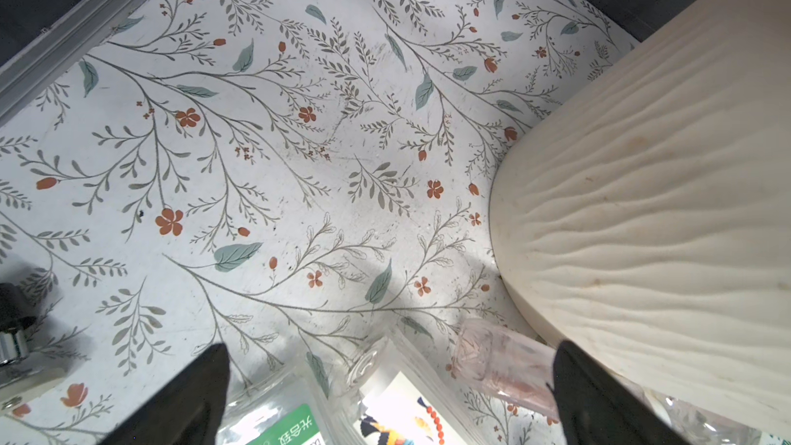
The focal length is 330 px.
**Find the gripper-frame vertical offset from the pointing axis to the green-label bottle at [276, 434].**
down by 11.9 cm

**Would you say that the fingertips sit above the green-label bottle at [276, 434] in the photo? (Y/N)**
Y

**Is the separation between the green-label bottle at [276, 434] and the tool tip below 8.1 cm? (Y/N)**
N

